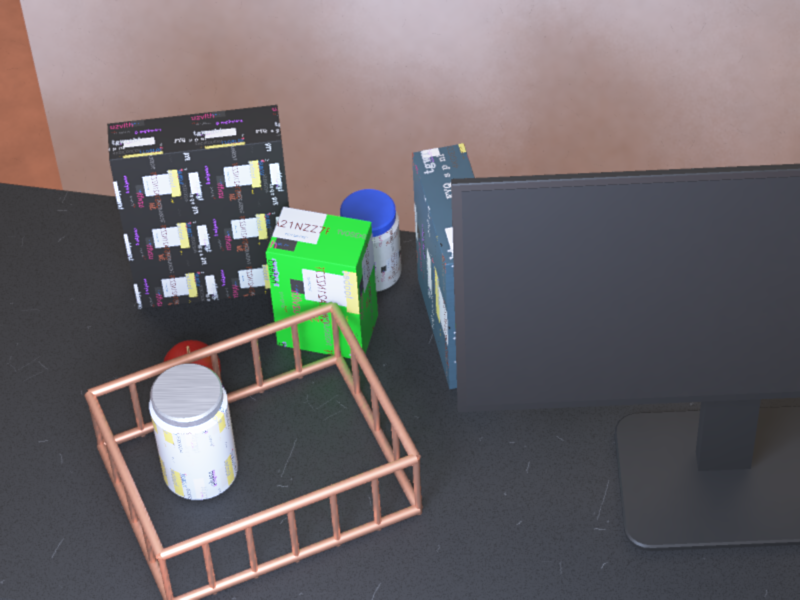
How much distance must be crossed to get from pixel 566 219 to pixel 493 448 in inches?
17.46

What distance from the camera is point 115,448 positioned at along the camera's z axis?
2.358 m

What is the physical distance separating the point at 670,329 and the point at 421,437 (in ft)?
1.210

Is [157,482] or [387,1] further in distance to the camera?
[387,1]

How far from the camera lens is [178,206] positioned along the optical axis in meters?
2.478

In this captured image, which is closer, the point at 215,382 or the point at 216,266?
the point at 215,382

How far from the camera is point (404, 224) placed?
3.203 meters

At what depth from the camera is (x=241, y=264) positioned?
256.5 centimetres

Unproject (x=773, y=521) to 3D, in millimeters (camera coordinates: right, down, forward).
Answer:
(383, 227, 2386)

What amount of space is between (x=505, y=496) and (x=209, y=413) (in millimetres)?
329

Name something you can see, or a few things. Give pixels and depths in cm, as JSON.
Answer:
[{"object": "box", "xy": [322, 276], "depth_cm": 244.7}]

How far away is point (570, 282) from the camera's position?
2162 mm

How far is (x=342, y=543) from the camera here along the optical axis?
2.394 meters

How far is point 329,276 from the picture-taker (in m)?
2.444

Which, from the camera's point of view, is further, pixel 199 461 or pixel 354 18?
pixel 354 18

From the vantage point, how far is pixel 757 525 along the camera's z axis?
7.819 ft

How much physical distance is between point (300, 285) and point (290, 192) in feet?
2.428

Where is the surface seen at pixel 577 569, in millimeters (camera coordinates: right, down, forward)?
(181, 275, 2370)
